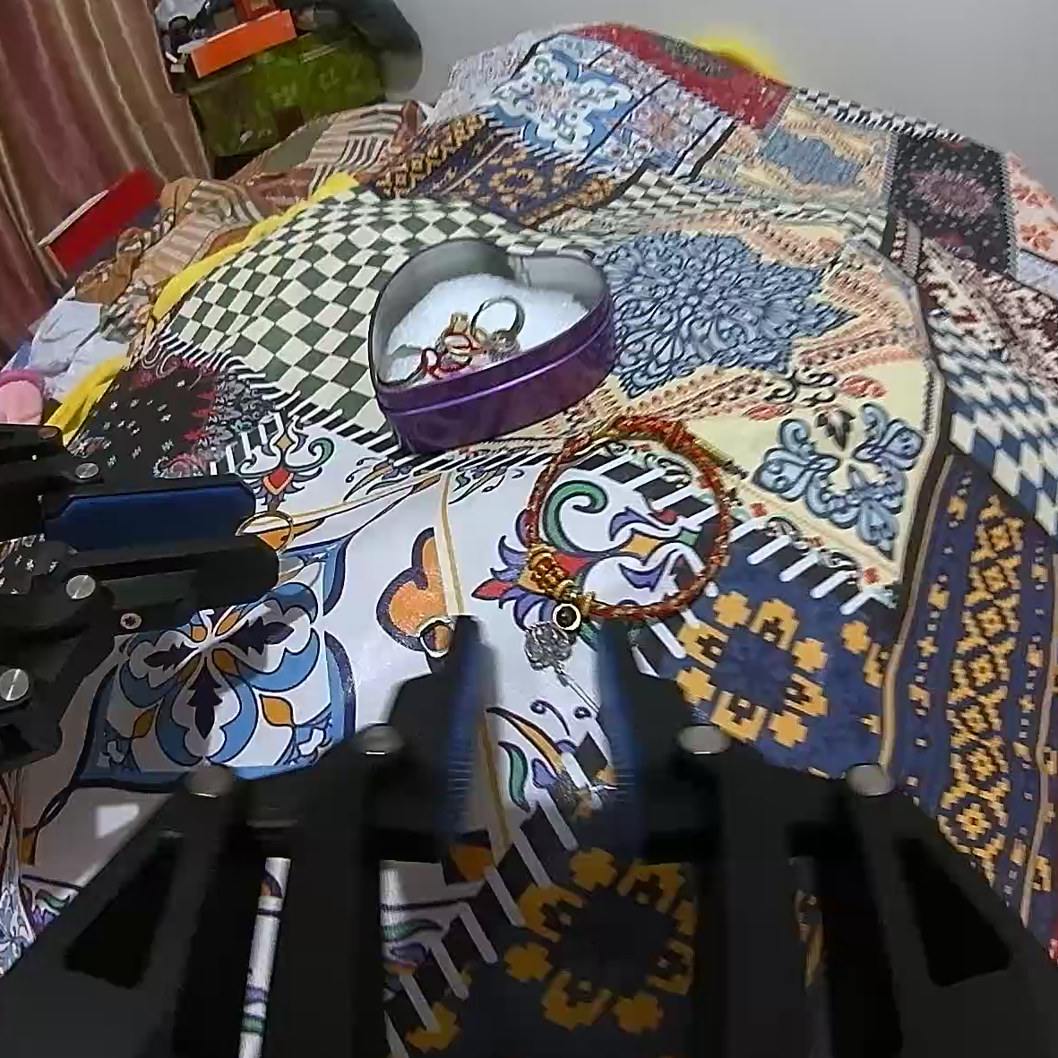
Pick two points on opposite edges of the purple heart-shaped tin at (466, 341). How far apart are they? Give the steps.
Real size ~ 9.4 cm
Opposite edges: (370, 361), (614, 312)
Apparent size = sqrt((614 - 370)**2 + (361 - 312)**2) = 249 px
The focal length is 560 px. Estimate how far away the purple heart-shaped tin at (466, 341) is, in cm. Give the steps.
Distance = focal length * real size / apparent size = 560 * 9.4 / 249 = 21.1 cm
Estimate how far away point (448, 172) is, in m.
0.38
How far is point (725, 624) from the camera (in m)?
0.13
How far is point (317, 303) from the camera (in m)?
0.28
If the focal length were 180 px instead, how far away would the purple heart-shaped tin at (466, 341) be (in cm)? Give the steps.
Distance = focal length * real size / apparent size = 180 * 9.4 / 249 = 6.8 cm
